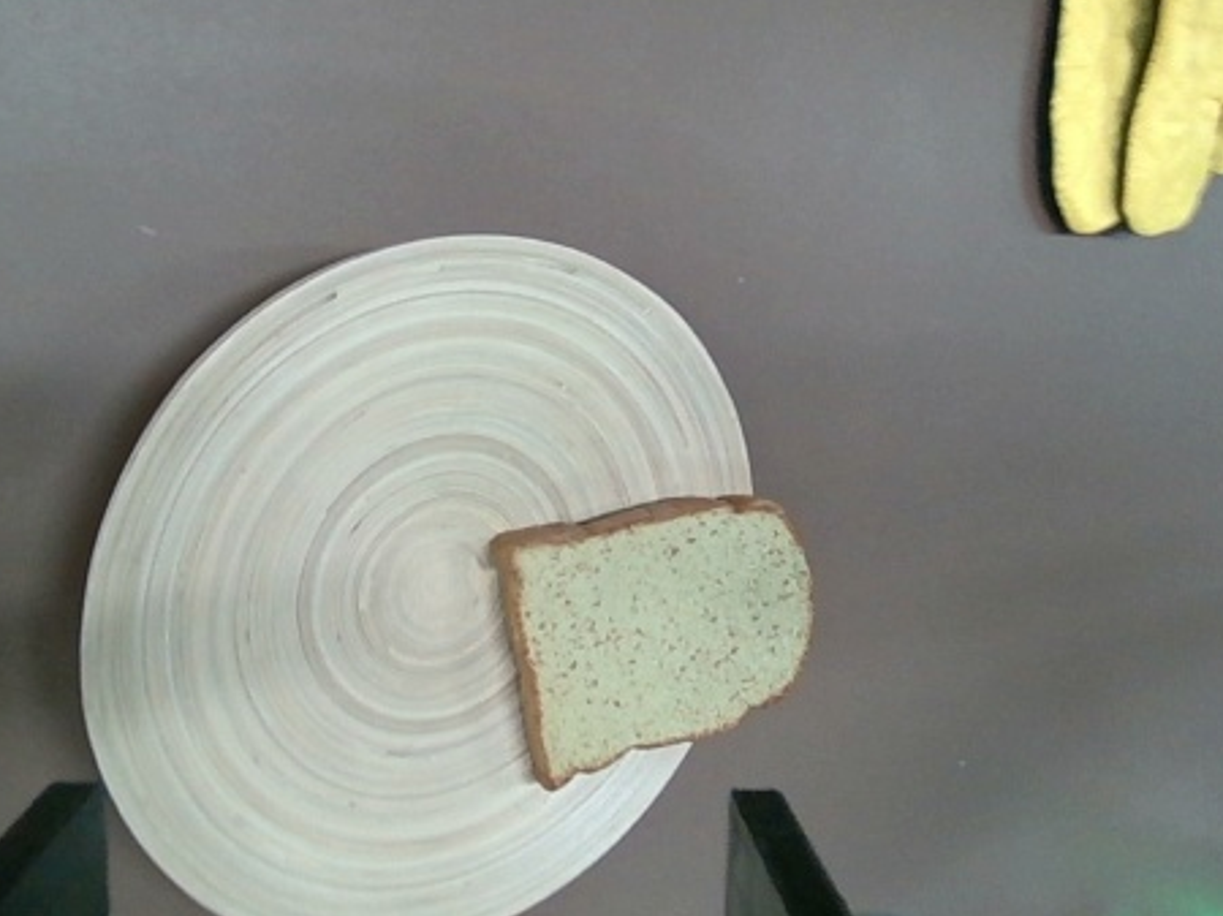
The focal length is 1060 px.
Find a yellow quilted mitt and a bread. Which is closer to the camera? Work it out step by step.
Yellow quilted mitt: at (1199, 99), depth ≈ 60.3 cm
Bread: at (656, 615), depth ≈ 47.0 cm
Depths: 47.0 < 60.3
Closer: bread
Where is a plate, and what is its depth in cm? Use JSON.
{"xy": [300, 670], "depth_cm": 42.5}
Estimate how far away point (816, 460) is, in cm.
55.9
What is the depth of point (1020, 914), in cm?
74.3
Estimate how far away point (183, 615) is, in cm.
38.6
